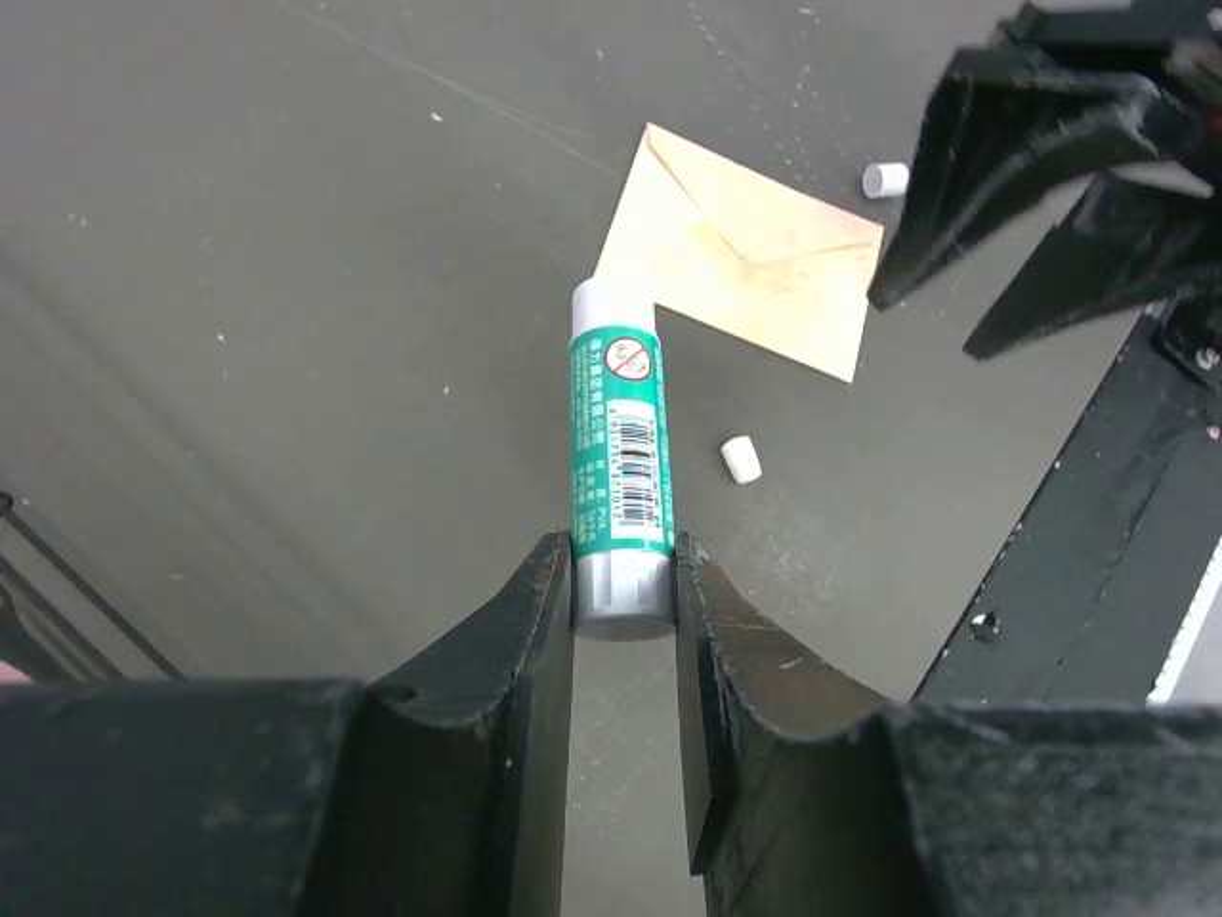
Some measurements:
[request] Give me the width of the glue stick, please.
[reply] 1.9 centimeters.
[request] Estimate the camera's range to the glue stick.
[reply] 14.7 centimeters.
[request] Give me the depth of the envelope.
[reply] 43.3 centimeters.
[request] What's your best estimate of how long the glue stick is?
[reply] 7.2 centimeters.
